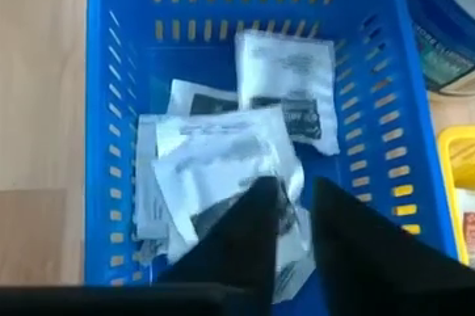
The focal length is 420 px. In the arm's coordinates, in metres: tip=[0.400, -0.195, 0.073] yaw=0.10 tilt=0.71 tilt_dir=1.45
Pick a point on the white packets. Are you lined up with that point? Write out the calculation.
White packets: at (222, 151)
Going straight down, the gripper lands at: (247, 220)
Offset right in the picture ≈ -0.015 m
Offset up in the picture ≈ 0.021 m
Picture right, in the arm's axes = (cos(yaw), sin(yaw)) = (cos(0.10), sin(0.10)) = (0.995, 0.100)
Picture up, in the arm's axes = (-sin(yaw), cos(yaw)) = (-0.100, 0.995)
Move = offset right × picture right + offset up × picture up = -0.015 × (0.995, 0.100) + 0.021 × (-0.100, 0.995) = (-0.017, 0.019) m
Target = tip + move = (0.400, -0.195) + (-0.017, 0.019) = (0.383, -0.176) m
Length of the move = √((-0.017)² + 0.019²) = 0.025 m
Lined up (within 0.02 m)? 0.025 ≥ 0.02, so no
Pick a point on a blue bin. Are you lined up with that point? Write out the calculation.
Blue bin: at (120, 80)
Going straight down, the gripper lands at: (247, 220)
Offset right in the picture ≈ -0.053 m
Offset up in the picture ≈ 0.043 m
Picture right, in the arm's axes = (cos(yaw), sin(yaw)) = (cos(0.10), sin(0.10)) = (0.995, 0.100)
Picture up, in the arm's axes = (-sin(yaw), cos(yaw)) = (-0.100, 0.995)
Move = offset right × picture right + offset up × picture up = -0.053 × (0.995, 0.100) + 0.043 × (-0.100, 0.995) = (-0.057, 0.037) m
Target = tip + move = (0.400, -0.195) + (-0.057, 0.037) = (0.343, -0.158) m
Length of the move = √((-0.057)² + 0.037²) = 0.068 m
Lined up (within 0.02 m)? 0.068 ≥ 0.02, so no
